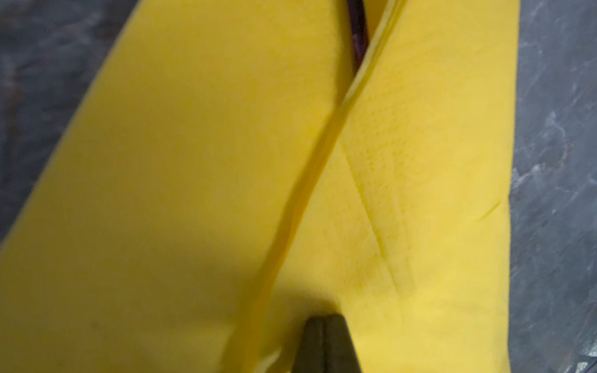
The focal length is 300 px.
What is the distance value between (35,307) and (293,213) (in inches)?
2.22

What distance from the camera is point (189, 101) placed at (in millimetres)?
63

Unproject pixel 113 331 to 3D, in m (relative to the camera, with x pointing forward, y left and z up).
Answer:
(0.075, 0.042, -0.031)

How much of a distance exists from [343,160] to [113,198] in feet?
0.17

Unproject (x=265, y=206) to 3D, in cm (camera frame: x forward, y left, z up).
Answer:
(7.7, 0.8, -0.4)

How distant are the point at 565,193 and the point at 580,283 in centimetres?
7.6

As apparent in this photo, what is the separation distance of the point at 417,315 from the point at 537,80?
8.9 centimetres

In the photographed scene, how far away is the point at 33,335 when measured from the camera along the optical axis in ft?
0.23

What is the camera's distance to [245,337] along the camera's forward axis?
0.287 ft

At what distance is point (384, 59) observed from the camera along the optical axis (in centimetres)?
7.2

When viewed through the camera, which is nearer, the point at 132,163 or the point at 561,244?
the point at 132,163

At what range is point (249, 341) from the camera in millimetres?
88

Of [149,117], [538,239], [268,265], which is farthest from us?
[538,239]

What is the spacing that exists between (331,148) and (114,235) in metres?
0.05

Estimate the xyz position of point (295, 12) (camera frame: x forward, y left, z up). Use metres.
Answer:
(0.063, 0.000, 0.035)

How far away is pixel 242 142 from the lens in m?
0.07

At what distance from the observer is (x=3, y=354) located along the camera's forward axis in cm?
6.8

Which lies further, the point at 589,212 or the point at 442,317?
the point at 589,212

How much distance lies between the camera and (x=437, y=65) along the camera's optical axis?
0.08 metres

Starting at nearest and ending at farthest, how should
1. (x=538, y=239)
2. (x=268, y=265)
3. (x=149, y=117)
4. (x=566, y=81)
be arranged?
(x=149, y=117) → (x=268, y=265) → (x=566, y=81) → (x=538, y=239)

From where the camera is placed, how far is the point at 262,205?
7.6 cm

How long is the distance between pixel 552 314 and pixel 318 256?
6.77 inches
